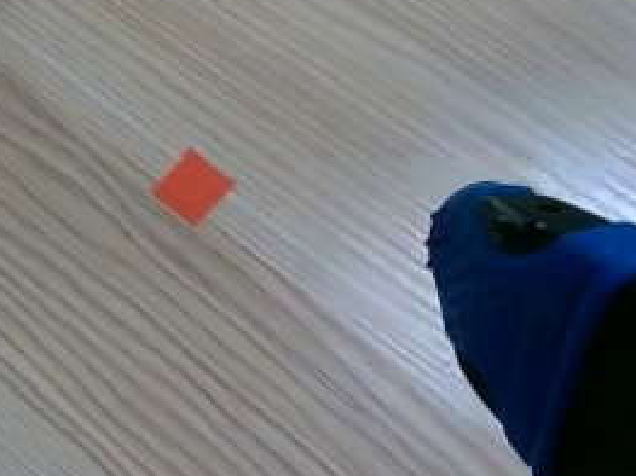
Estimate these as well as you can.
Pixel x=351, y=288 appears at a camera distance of 30 cm.
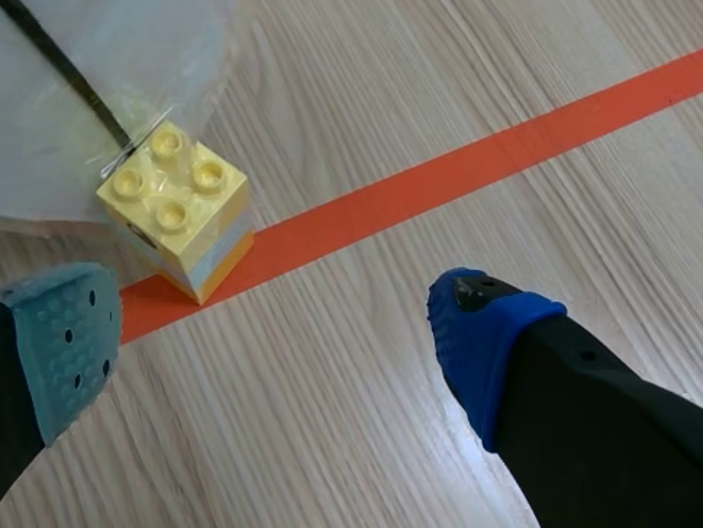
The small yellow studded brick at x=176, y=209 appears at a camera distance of 16 cm.
